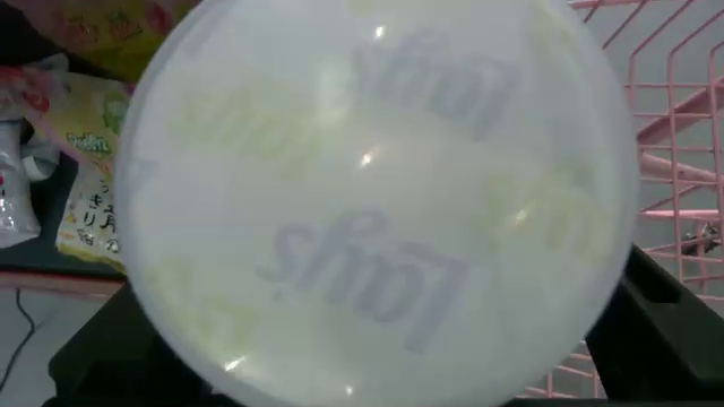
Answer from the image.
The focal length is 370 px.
[INFO] farther of the point at (60,204) and the point at (665,322): point at (60,204)
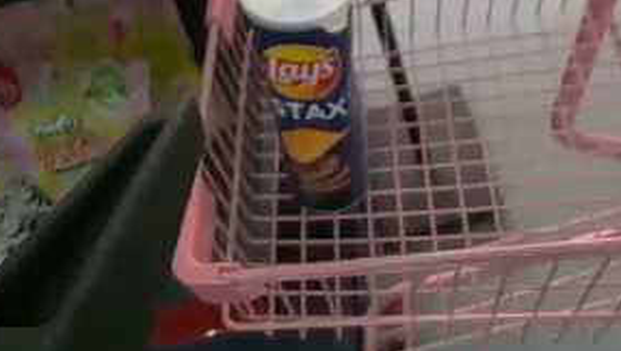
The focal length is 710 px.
[INFO] farther of the point at (232,139) and the point at (24,27): point at (24,27)
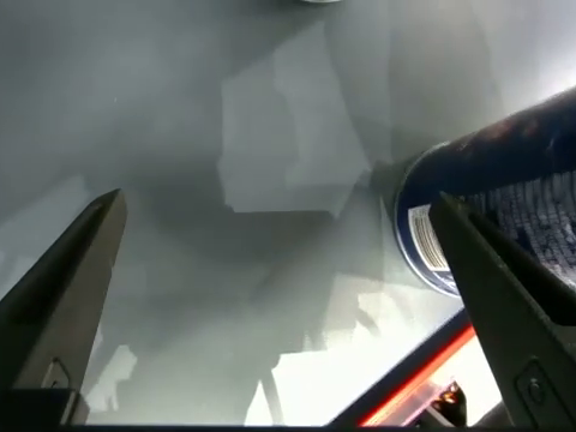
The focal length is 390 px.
[INFO] farther of the point at (390,388) and the point at (47,293): point at (390,388)
